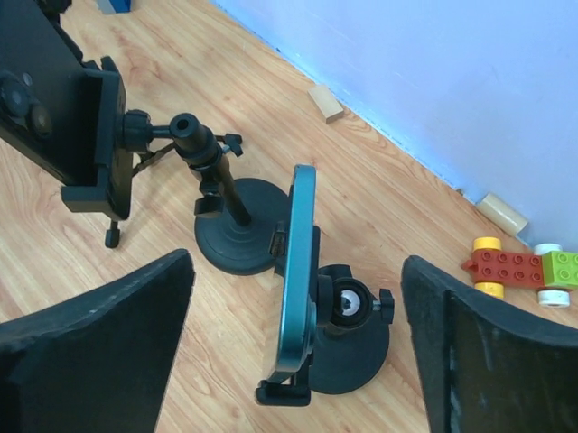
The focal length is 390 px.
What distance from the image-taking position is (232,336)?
1.306 feet

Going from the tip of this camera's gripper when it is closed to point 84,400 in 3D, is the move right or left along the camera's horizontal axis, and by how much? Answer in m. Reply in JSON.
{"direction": "left", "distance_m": 0.044}

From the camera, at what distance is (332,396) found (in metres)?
0.37

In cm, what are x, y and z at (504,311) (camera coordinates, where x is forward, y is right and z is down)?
(8.5, 4.9, 2.2)

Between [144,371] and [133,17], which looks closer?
[144,371]

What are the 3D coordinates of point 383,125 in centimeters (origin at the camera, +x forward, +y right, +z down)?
(48.2, 11.9, -11.4)

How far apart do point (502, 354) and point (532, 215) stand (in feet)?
1.28

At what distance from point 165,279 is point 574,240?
1.327ft

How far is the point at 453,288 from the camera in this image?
10.0 cm

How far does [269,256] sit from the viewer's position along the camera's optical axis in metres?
0.41

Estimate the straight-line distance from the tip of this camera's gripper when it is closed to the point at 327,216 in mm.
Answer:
293

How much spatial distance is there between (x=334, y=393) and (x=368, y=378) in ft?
0.12

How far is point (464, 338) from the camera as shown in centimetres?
8.4

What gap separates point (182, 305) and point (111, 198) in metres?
0.12

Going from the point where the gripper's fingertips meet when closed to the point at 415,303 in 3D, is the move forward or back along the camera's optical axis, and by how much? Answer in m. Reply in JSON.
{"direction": "back", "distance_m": 0.027}

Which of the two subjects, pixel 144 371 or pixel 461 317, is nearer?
pixel 461 317

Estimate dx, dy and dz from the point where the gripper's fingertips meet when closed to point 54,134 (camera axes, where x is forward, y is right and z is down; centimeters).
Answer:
(4.5, -11.7, -5.7)

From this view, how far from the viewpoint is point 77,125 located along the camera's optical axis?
0.22m

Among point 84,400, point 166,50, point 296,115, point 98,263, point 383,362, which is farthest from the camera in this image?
point 166,50

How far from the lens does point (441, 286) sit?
0.10 metres

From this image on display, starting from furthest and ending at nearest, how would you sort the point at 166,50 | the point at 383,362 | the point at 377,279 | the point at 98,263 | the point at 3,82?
the point at 166,50
the point at 98,263
the point at 377,279
the point at 383,362
the point at 3,82

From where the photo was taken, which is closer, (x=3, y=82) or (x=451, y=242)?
(x=3, y=82)

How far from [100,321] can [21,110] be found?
12.8 centimetres

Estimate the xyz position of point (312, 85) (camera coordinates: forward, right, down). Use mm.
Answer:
(510, 31, -174)

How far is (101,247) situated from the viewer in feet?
1.46

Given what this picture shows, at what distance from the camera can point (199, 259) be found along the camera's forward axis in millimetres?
431

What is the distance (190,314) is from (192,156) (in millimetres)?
210
